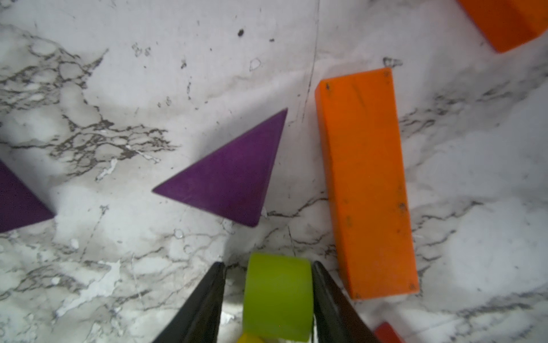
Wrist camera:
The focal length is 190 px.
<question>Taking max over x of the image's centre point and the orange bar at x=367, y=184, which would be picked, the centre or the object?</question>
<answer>The object.</answer>
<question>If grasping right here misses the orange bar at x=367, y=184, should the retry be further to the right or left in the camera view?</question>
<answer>Right.</answer>
